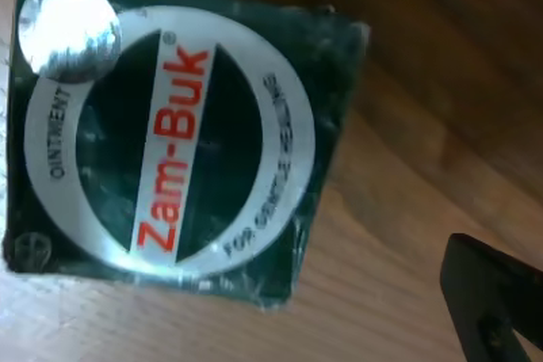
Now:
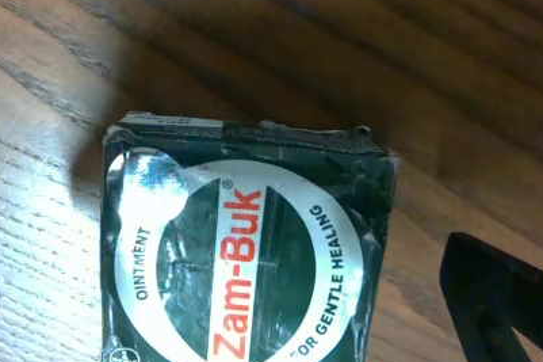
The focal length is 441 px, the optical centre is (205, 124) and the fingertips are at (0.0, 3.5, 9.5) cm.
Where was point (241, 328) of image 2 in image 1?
[171, 217]
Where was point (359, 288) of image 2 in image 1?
[306, 176]
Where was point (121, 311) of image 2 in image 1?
[30, 190]
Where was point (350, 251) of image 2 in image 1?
[301, 133]
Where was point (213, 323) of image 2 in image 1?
[139, 210]
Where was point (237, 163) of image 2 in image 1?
[183, 11]
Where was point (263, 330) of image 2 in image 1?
[196, 220]
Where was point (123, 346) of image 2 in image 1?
[32, 231]
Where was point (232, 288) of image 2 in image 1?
[165, 170]
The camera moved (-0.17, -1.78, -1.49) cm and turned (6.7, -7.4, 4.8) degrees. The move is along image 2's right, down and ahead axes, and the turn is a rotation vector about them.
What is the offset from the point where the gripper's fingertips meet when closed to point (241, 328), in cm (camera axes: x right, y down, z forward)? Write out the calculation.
Same point in image 1: (171, 217)
Lens distortion: small
Without the rotation = (171, 217) rotated by (-6.7, 7.4, -4.8) degrees = (238, 273)
Parallax in y = 273 - 328 = -55 px
Pixels from centre = 273 - 124 = 149 px
Depth = (focal length * move down - pixels from centre * move ahead) / parallax = (441 * (-1.78) - 149 * (-1.49)) / (-55) = (-784.98 - (-222.01)) / (-55) = -562.97 / (-55) = 10.2 cm
Right of the camera = (x - centre x) * depth / focal length = (241 - 205) * 10.2 / 441 = 0.8 cm
Down from the camera = (y - centre y) * depth / focal length = (328 - 124) * 10.2 / 441 = 4.7 cm
Offset = (right, down, depth) - fingertips = (0.8, 4.7, 10.2) - (0.0, 3.5, 9.5) = (0.8, 1.2, 0.7) cm
Between the fingers? maybe
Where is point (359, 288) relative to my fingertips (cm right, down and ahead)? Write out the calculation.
Same point in image 1: (306, 176)
Lens distortion: small
Without the rotation = (306, 176) rotated by (-6.7, 7.4, -4.8) degrees = (377, 221)
Parallax in y = 221 - 288 = -67 px
Pixels from centre = 221 - 124 = 97 px
Depth = (focal length * move down - pixels from centre * move ahead) / parallax = (441 * (-1.78) - 97 * (-1.49)) / (-67) = (-784.98 - (-144.53)) / (-67) = -640.45 / (-67) = 9.6 cm
Right of the camera = (x - centre x) * depth / focal length = (359 - 205) * 9.6 / 441 = 3.4 cm
Down from the camera = (y - centre y) * depth / focal length = (288 - 124) * 9.6 / 441 = 3.6 cm
Offset = (right, down, depth) - fingertips = (3.4, 3.6, 9.6) - (0.0, 3.5, 9.5) = (3.4, 0.1, 0.1) cm
Between the fingers? maybe
